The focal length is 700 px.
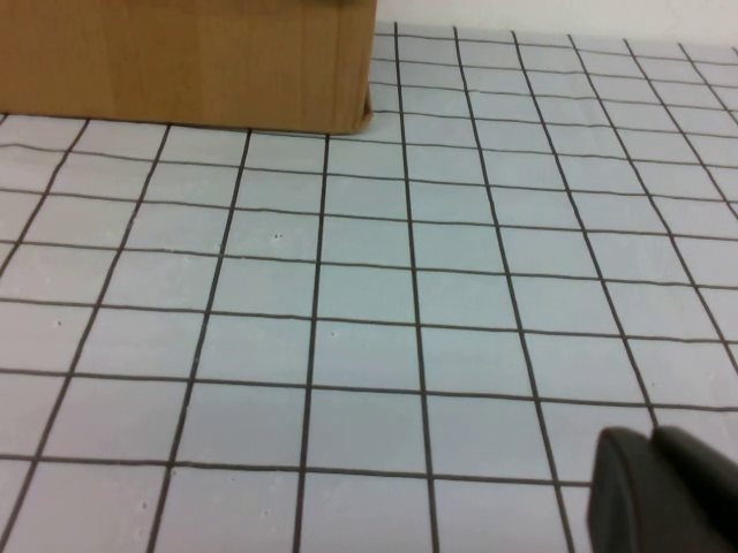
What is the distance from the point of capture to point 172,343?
306 mm

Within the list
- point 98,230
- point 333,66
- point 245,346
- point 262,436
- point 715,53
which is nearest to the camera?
point 262,436

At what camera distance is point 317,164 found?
41.9 cm

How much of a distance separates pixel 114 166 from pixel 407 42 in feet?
0.877

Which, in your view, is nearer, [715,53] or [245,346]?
[245,346]

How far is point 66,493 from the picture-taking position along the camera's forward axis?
0.250 m

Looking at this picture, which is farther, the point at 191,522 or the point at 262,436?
the point at 262,436

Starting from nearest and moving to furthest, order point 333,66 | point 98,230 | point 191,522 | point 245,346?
point 191,522 < point 245,346 < point 98,230 < point 333,66

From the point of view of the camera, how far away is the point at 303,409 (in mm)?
286

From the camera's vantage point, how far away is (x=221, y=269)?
1.128 ft

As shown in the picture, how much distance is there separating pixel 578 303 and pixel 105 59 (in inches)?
11.47

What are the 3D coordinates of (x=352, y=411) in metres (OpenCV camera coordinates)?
(-0.006, 0.049, 0.287)

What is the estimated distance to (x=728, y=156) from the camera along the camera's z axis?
47.0cm

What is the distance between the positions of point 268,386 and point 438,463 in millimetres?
77

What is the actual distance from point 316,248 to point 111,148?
0.480 feet

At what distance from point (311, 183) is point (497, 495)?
0.213 metres

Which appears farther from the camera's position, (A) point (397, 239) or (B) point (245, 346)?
(A) point (397, 239)

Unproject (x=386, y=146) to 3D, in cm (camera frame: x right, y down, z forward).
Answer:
(1.3, -9.2, 44.0)

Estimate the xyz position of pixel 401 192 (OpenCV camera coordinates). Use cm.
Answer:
(2.1, -5.8, 40.5)

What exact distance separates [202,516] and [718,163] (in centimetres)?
39.5

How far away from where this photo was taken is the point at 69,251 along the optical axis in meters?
0.343

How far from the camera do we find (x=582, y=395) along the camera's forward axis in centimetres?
30.5

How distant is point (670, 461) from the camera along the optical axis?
10.0 centimetres
